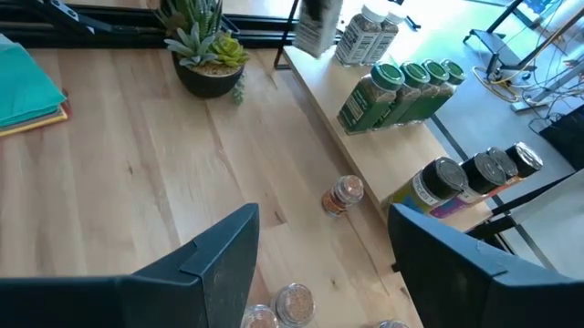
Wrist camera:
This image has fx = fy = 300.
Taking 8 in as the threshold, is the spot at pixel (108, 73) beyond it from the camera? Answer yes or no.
Yes.
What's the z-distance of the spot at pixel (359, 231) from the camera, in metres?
0.414 m.
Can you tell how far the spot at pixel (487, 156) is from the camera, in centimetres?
34.5 cm.
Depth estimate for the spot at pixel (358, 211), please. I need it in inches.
17.0 in.
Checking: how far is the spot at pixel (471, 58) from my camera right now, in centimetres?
293.4 cm.
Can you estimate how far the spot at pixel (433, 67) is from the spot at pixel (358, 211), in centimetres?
23.5 cm.
